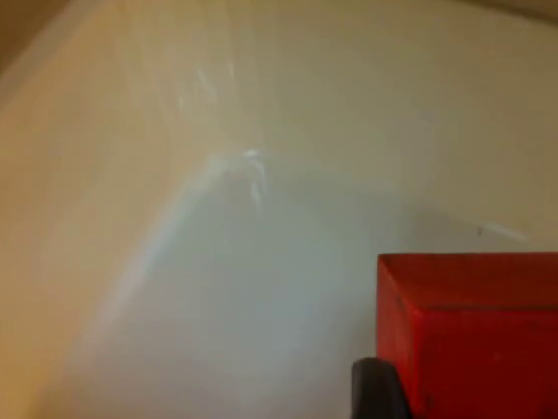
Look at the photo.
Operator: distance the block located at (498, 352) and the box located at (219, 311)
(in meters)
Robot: 0.214 m.
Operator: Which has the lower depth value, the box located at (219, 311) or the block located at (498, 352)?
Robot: The block.
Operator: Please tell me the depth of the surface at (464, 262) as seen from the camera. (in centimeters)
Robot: 13.3 cm.
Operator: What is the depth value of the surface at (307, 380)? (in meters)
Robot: 0.280 m.
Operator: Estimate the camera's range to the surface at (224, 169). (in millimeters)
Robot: 352 mm.
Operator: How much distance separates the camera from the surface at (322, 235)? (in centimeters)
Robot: 32.5 cm.
